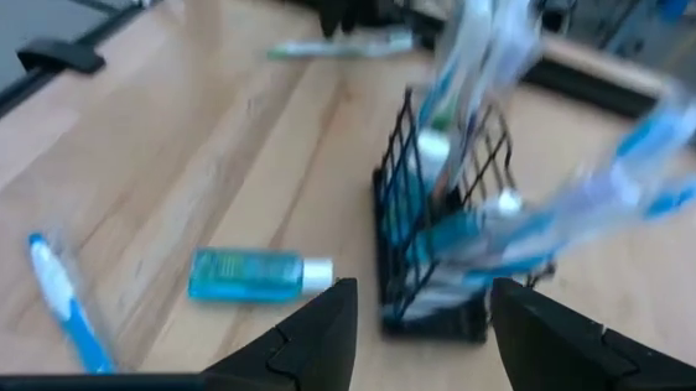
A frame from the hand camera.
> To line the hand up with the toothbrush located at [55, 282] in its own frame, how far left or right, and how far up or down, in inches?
8.3 inches to the left / 2.4 inches down
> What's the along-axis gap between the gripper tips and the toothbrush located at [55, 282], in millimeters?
~115 millimeters
